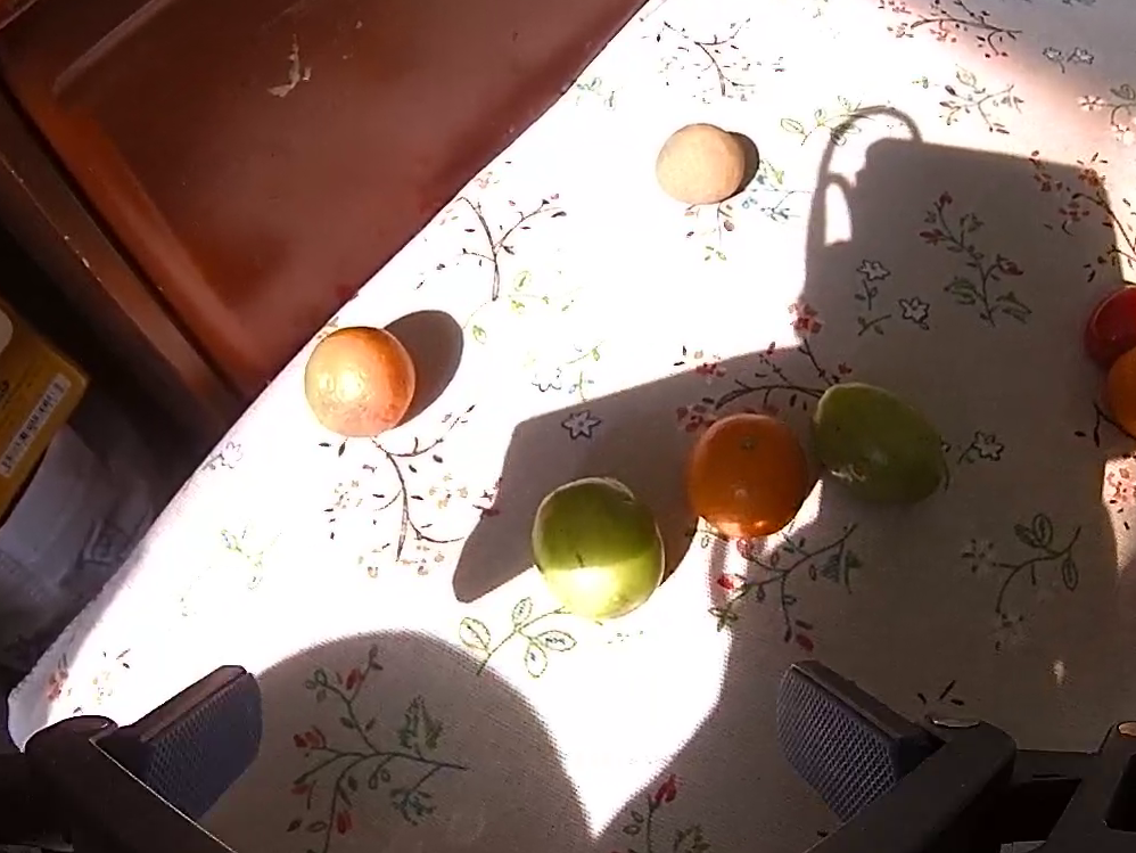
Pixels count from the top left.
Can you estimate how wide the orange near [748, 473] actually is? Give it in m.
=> 0.03 metres
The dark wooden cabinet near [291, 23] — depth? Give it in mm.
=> 203 millimetres
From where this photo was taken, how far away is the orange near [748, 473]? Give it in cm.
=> 19 centimetres
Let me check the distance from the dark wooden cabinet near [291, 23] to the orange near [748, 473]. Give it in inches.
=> 7 inches
